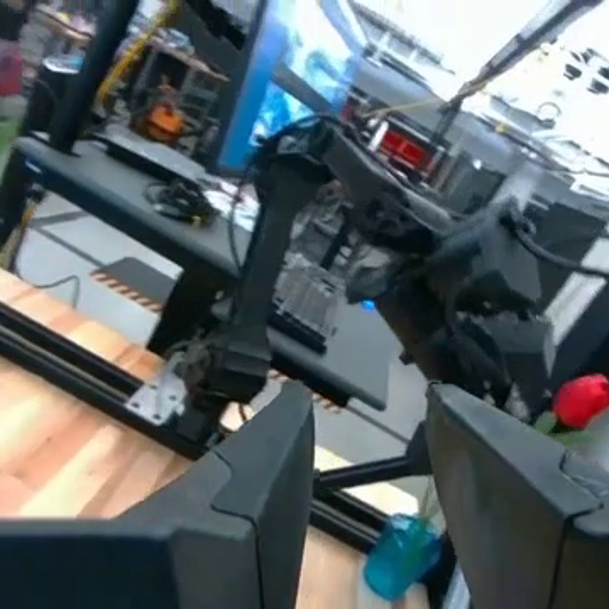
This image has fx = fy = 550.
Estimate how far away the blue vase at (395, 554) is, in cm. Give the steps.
Physical span ≈ 6.2 cm
Edge pixels: (378, 545), (425, 571)
Span in the image = sqrt((425 - 378)^2 + (571 - 545)^2) = 54 px
Distance = focal length * physical span / span in the image = 550 * 6.2 / 54 = 63.1 cm
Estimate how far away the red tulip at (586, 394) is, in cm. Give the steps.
Physical span ≈ 4.9 cm
Edge pixels: (557, 422), (604, 378)
Span in the image = sqrt((604 - 557)^2 + (422 - 378)^2) = 64 px
Distance = focal length * physical span / span in the image = 550 * 4.9 / 64 = 42.1 cm
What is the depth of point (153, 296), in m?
3.008
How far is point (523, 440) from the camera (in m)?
0.078
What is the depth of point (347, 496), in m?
0.745
